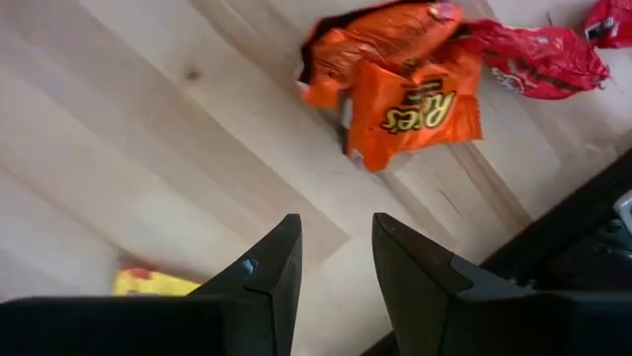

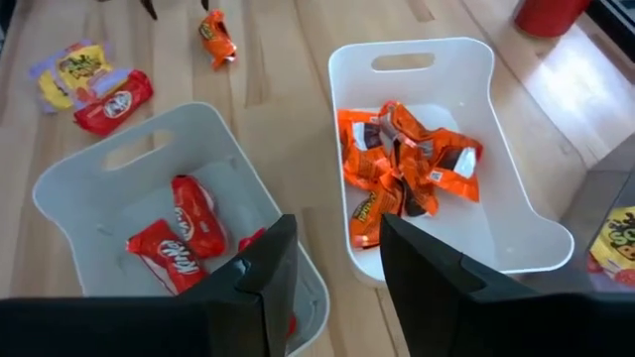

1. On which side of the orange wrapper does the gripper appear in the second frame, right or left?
right
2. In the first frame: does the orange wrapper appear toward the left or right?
right
